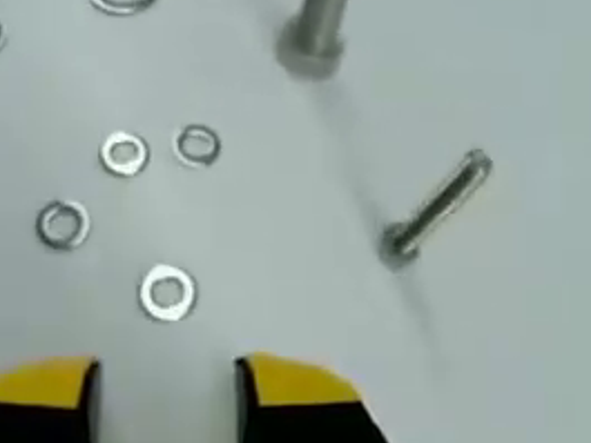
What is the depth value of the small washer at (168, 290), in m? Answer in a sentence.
The small washer at (168, 290) sits 0.154 m from the camera.

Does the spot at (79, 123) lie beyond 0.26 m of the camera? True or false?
false

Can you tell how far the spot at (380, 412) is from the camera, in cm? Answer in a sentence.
Seen from the camera, the spot at (380, 412) lies at a depth of 15.3 cm.

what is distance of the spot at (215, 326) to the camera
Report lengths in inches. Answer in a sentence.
The estimated depth of the spot at (215, 326) from the camera is 6.0 in.

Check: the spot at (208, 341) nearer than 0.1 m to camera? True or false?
false

